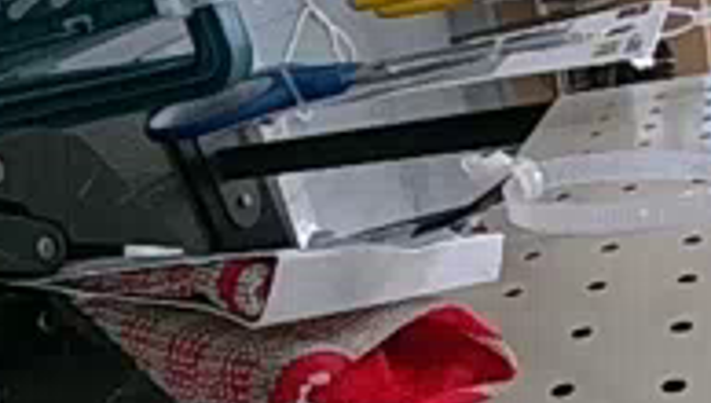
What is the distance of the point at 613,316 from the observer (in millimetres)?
226

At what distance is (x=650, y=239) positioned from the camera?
0.874ft

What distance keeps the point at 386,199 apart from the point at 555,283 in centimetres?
258.6

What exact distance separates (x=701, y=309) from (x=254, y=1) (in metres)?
2.002

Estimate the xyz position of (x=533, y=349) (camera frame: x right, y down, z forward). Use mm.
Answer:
(51, 43, 222)

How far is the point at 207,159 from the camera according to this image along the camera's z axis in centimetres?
62.0

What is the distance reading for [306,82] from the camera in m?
0.318

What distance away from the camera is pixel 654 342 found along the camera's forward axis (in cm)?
20.6

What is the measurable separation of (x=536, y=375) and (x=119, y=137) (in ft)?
1.307

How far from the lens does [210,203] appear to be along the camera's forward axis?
619 mm

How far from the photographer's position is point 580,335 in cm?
22.5

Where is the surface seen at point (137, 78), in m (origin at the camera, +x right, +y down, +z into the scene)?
(-0.058, -0.033, 0.237)

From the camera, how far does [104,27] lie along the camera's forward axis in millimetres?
422

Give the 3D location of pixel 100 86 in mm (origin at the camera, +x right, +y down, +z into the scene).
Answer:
(-70, -32, 244)

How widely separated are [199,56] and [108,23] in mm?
214

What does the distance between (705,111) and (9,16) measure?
0.352 meters

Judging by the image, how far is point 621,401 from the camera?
0.187m
